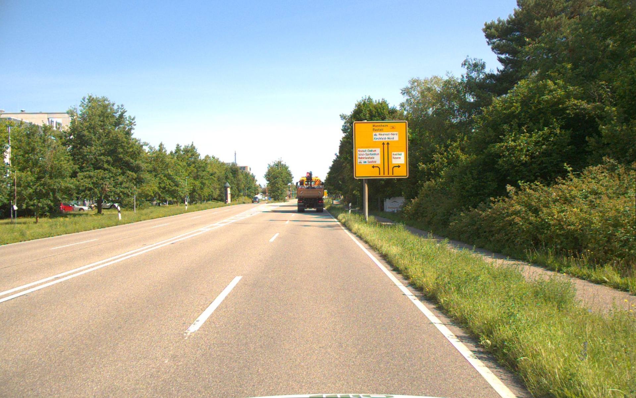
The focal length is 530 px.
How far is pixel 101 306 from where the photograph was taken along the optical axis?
294 inches

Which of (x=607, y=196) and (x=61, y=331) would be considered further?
(x=607, y=196)

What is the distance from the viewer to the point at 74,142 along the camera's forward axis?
179 ft

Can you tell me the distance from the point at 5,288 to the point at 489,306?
7758 millimetres

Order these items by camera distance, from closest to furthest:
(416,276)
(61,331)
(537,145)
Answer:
(61,331) → (416,276) → (537,145)

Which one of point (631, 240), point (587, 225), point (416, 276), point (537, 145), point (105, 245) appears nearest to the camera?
point (416, 276)

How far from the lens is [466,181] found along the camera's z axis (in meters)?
22.0

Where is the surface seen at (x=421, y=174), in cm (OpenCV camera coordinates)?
(630, -132, 3436)

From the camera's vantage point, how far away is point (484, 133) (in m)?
22.8

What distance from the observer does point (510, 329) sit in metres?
5.43

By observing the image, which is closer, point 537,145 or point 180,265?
point 180,265

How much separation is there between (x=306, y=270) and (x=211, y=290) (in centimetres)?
274

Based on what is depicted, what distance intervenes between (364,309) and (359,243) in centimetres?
1001

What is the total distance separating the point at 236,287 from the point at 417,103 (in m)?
40.7

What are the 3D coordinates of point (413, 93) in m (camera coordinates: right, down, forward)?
(8.09, -8.73, 47.92)

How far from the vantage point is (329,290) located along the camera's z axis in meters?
8.62

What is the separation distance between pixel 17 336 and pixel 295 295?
3.72 meters

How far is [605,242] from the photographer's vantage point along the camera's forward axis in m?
11.6

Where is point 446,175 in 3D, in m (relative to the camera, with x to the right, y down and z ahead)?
(7.00, -1.10, 30.44)

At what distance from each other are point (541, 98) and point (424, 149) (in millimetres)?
22248

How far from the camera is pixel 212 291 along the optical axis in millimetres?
8417

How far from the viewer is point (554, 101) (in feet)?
67.0
